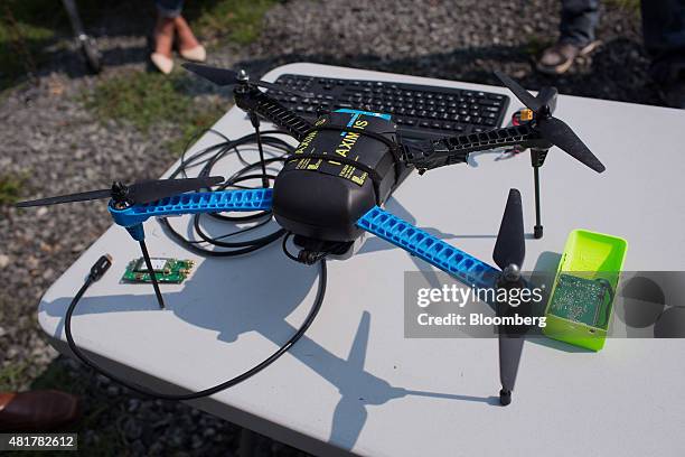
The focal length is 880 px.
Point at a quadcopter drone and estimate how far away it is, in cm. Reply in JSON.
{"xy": [357, 189], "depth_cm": 93.2}
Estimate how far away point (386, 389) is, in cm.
94.3
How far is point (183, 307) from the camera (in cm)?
104.5
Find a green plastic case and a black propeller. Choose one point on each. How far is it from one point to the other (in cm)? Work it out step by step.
Green plastic case: at (581, 285), depth ≈ 98.5 cm
Black propeller: at (513, 279), depth ≈ 83.7 cm
Difference across the image ≈ 10.6 cm
Depth difference = 98.5 - 83.7 = 14.8 cm
Straight-line distance = sqrt(difference across the image^2 + depth difference^2) = sqrt(10.6^2 + 14.8^2) = 18.2 cm
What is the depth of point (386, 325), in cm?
100.4
